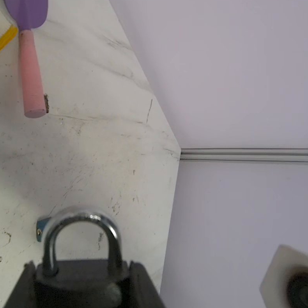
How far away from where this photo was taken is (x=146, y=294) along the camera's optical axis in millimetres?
82

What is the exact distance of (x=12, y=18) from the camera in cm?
27.7

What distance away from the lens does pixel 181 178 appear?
939 mm

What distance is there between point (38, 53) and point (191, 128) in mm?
598

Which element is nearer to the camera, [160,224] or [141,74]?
[141,74]

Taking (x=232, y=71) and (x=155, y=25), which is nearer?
(x=155, y=25)

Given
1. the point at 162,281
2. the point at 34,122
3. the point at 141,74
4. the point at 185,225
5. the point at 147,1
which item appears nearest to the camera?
the point at 34,122

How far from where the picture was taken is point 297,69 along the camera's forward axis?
62.5 centimetres

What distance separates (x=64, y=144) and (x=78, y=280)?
31.6 centimetres

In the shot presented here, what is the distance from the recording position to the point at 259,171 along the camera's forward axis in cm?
88.3

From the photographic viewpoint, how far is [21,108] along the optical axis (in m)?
0.298

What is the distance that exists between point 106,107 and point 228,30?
0.931ft

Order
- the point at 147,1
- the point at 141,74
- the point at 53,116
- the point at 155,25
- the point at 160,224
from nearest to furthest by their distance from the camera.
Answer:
1. the point at 53,116
2. the point at 147,1
3. the point at 155,25
4. the point at 141,74
5. the point at 160,224

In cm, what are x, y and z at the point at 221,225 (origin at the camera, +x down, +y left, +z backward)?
(18.6, -17.7, -84.2)

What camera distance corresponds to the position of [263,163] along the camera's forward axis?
0.893 meters

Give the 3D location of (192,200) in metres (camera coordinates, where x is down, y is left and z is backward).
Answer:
(0.134, -0.106, -0.895)

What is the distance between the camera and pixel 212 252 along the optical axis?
815 millimetres

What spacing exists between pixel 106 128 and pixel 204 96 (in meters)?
0.338

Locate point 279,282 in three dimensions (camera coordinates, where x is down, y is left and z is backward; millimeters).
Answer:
(56, -55, -148)

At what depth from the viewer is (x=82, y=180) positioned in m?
0.417

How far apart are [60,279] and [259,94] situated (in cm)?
69.5

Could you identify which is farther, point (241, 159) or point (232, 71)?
point (241, 159)

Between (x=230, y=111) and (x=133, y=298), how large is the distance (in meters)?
0.729
